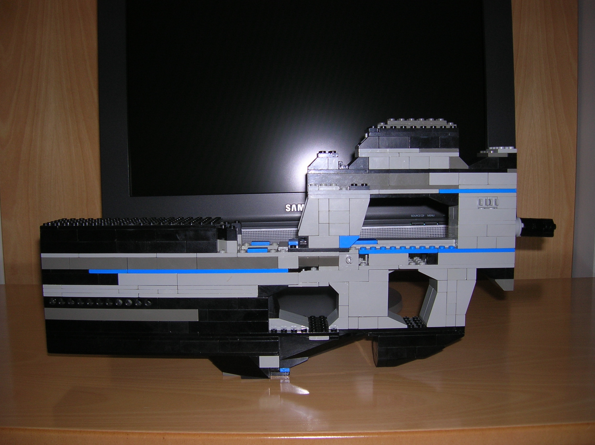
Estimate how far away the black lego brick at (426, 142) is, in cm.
46.1
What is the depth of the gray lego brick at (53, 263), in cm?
46.2
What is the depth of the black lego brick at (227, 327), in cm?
46.9
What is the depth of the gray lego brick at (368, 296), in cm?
47.5
